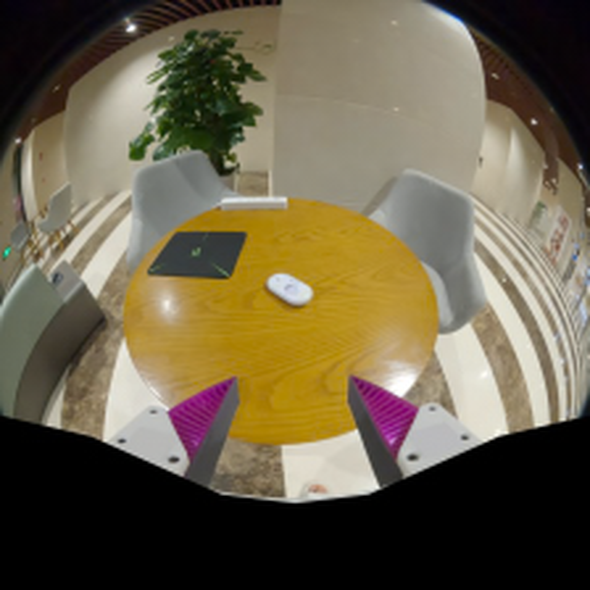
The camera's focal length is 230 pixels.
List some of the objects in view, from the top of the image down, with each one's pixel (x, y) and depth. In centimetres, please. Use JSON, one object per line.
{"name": "gray chair", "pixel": [167, 193], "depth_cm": 107.7}
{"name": "white rectangular box", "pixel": [230, 204], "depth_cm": 74.7}
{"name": "gray chair", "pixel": [435, 219], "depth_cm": 104.1}
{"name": "black mouse pad", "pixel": [188, 254], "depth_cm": 57.6}

